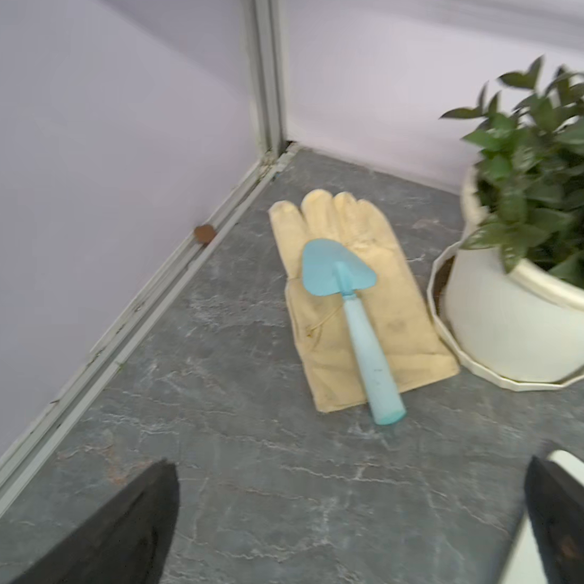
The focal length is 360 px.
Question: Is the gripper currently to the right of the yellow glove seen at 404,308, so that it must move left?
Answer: No

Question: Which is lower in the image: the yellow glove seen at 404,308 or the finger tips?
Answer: The finger tips are lower in the image.

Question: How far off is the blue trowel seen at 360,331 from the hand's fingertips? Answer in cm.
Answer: Around 21.7 centimetres, I'd say.

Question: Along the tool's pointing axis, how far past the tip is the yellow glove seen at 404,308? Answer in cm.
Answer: 24.1 centimetres ahead.

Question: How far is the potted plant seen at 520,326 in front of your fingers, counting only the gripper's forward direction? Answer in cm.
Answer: About 14.9 centimetres along the axis.

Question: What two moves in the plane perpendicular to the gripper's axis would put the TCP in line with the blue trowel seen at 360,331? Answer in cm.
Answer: In gripper coordinates, pointing the fingers straight at the blue trowel seen at 360,331 calls for a shift of 1.4 centimetres right and 8.9 centimetres down.

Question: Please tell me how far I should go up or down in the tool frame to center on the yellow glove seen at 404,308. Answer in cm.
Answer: The gripper's vertical error to the yellow glove seen at 404,308, expressed in its own frame, is 9.4 centimetres down.

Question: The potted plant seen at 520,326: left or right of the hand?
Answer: Right, as far as I can tell.

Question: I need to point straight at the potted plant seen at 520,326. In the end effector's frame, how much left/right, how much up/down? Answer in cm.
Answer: It's 12.3 centimetres right and 5.2 centimetres down in the gripper's frame.

